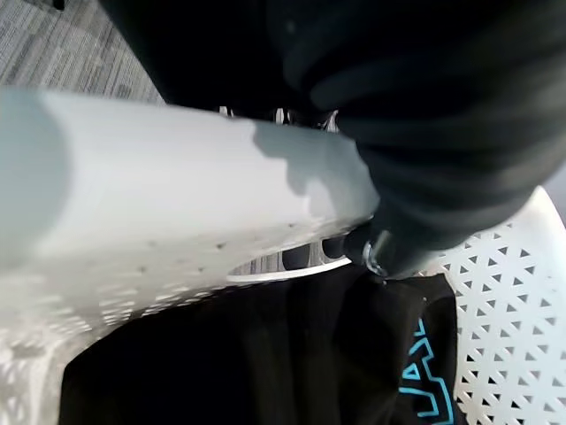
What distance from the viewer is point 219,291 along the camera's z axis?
137 mm

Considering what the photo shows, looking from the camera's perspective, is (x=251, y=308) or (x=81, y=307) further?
(x=251, y=308)

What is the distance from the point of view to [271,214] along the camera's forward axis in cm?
6.4

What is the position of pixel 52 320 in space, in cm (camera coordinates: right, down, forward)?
(-6.6, 2.6, 7.8)

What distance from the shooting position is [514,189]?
0.06 m

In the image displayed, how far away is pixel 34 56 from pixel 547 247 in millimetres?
934

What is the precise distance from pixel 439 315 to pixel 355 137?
0.607 feet

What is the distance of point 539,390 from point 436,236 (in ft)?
0.60

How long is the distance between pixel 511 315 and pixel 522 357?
0.086 ft

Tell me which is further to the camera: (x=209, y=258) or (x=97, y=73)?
(x=97, y=73)

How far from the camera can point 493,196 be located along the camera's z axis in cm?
5.9

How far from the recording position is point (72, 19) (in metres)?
0.67

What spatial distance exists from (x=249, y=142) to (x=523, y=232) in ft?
0.62

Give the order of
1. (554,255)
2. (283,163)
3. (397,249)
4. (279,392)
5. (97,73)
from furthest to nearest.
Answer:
(97,73) → (554,255) → (279,392) → (397,249) → (283,163)

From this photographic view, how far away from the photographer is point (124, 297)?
0.276 ft

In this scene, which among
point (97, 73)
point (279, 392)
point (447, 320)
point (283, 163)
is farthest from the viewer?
point (97, 73)

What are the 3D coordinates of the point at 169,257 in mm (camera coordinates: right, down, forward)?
(-28, 7, 65)

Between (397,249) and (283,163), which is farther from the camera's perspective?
(397,249)

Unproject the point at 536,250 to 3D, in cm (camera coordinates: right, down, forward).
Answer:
(15.0, 1.2, 16.6)

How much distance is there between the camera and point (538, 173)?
0.06 metres

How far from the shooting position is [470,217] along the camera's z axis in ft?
0.22

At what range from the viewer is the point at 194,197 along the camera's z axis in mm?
53
